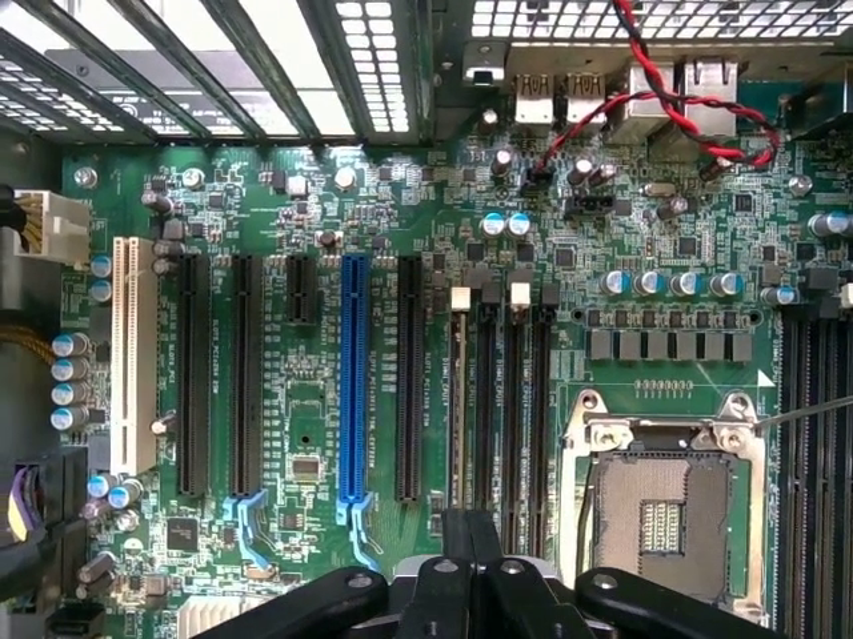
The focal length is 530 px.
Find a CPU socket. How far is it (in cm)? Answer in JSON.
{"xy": [667, 513], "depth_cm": 19.7}
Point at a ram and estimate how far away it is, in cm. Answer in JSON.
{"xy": [461, 400], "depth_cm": 19.7}
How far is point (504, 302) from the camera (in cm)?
19.6
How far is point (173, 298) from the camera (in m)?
0.20
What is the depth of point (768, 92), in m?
0.19
